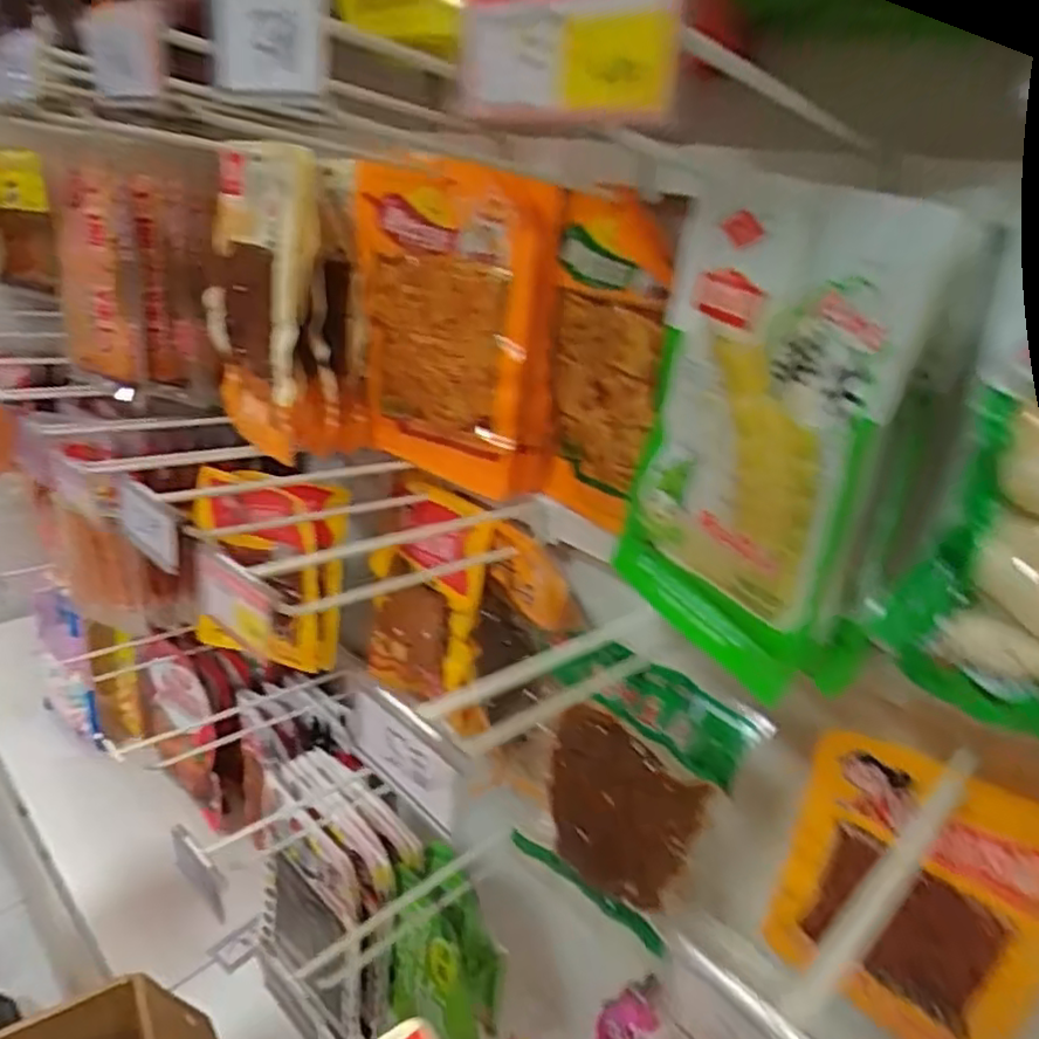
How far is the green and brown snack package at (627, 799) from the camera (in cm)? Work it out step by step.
Opposite edges: (680, 671), (571, 883)
Real size: about 16.7 cm
Apparent size = sqrt((680 - 571)^2 + (883 - 671)^2) = 238 px
Focal length: about 750 px
Distance = focal length * real size / apparent size = 750 * 16.7 / 238 = 52.6 cm
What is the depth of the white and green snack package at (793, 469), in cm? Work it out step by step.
Opposite edges: (906, 197), (760, 702)
Real size: about 29.0 cm
Apparent size = sqrt((906 - 760)^2 + (702 - 197)^2) = 526 px
Distance = focal length * real size / apparent size = 750 * 29.0 / 526 = 41.3 cm
